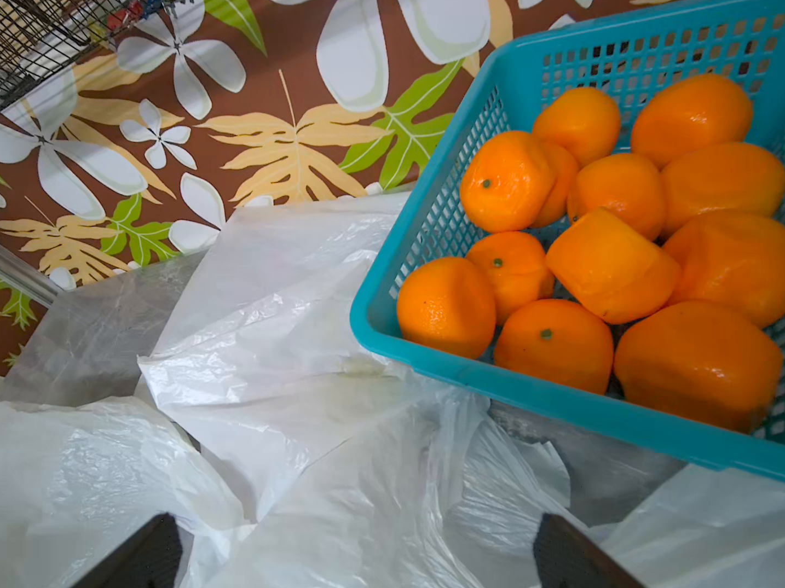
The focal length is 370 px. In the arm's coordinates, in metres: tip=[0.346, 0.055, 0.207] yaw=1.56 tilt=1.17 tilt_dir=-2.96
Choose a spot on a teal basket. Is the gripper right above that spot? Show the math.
Teal basket: at (548, 62)
Where the gripper would land: (464, 587)
Error right in the image ≈ 0.160 m
Error up in the image ≈ 0.396 m
Image right, in the arm's axes = (cos(yaw), sin(yaw)) = (cos(1.56), sin(1.56)) = (0.011, 1.000)
Image up, in the arm's axes = (-sin(yaw), cos(yaw)) = (-1.000, 0.011)
Move = error right * image right + error up * image up = 0.160 * (0.011, 1.000) + 0.396 * (-1.000, 0.011) = (-0.394, 0.164) m
New position = tip + move = (0.346, 0.055) + (-0.394, 0.164) = (-0.048, 0.219) m
Distance to move = sqrt((-0.394)^2 + 0.164^2) = 0.427 m
Lined up (within 0.02 m)? 0.427 >= 0.02, so no
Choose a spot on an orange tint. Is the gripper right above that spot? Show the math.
Orange tint: at (508, 181)
Where the gripper would land: (464, 587)
Error right in the image ≈ 0.085 m
Error up in the image ≈ 0.242 m
Image right, in the arm's axes = (cos(yaw), sin(yaw)) = (cos(1.56), sin(1.56)) = (0.011, 1.000)
Image up, in the arm's axes = (-sin(yaw), cos(yaw)) = (-1.000, 0.011)
Move = error right * image right + error up * image up = 0.085 * (0.011, 1.000) + 0.242 * (-1.000, 0.011) = (-0.241, 0.088) m
New position = tip + move = (0.346, 0.055) + (-0.241, 0.088) = (0.105, 0.143) m
Distance to move = sqrt((-0.241)^2 + 0.088^2) = 0.257 m
Lined up (within 0.02 m)? 0.257 >= 0.02, so no
